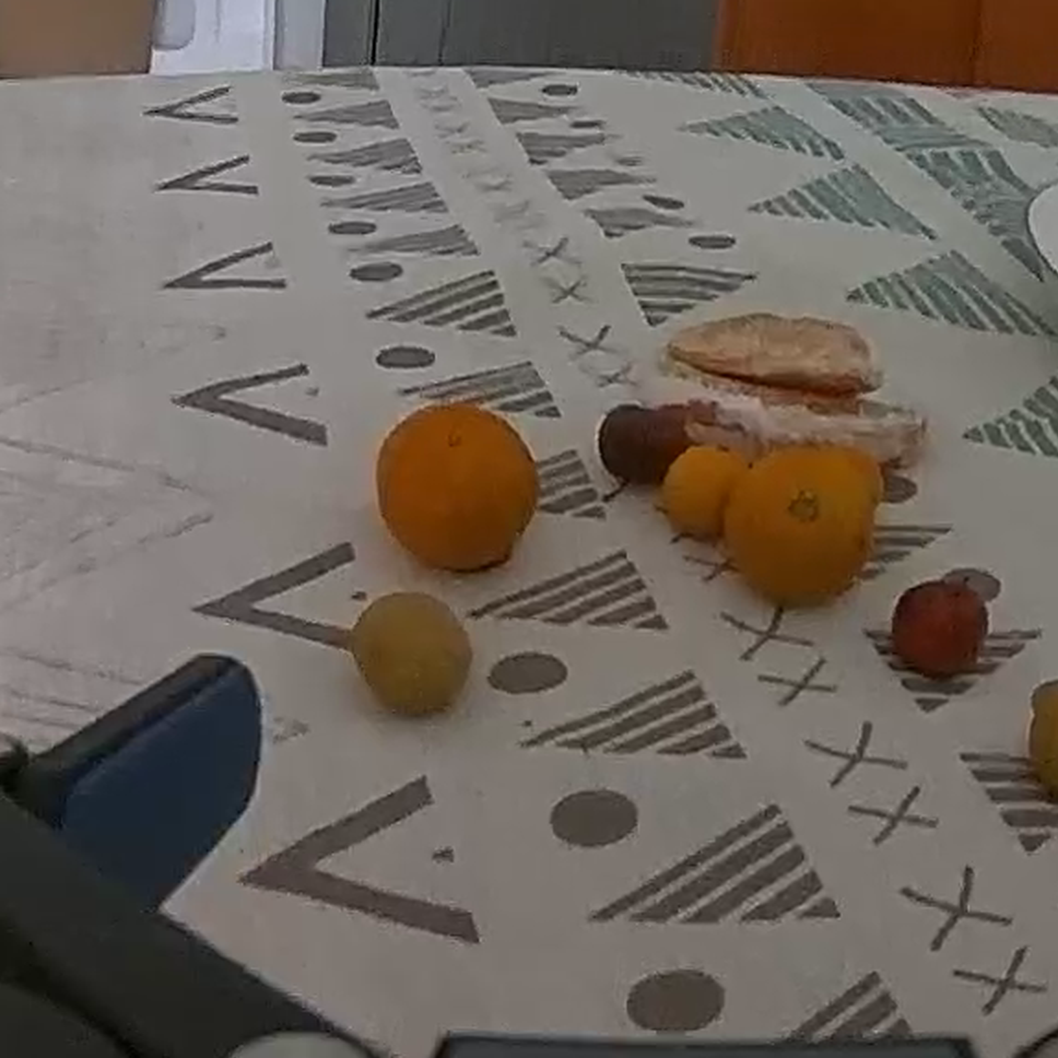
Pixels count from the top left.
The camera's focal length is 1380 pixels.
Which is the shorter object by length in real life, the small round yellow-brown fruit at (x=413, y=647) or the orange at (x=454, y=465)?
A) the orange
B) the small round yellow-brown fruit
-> B)
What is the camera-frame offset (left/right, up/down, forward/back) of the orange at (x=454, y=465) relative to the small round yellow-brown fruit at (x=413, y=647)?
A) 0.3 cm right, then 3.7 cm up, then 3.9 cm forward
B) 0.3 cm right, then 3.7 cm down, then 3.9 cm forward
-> A)
